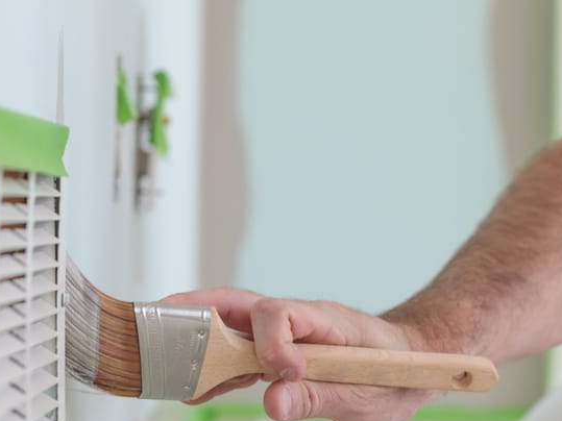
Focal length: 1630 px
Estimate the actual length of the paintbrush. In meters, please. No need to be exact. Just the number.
0.23
